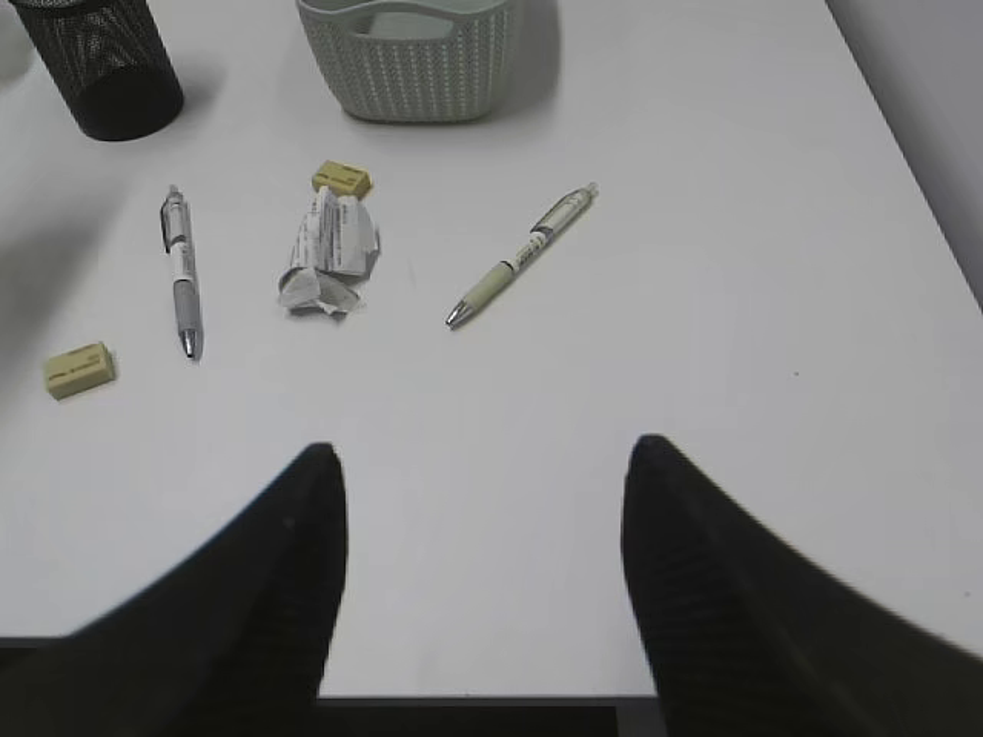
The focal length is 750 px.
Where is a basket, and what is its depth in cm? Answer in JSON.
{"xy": [397, 60], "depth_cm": 49.0}
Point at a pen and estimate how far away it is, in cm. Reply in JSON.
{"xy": [575, 203], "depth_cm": 48.0}
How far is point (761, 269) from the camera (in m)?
0.451
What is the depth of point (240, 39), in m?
0.620
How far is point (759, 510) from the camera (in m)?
0.359
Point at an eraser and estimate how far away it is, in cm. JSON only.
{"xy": [80, 369], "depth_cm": 40.8}
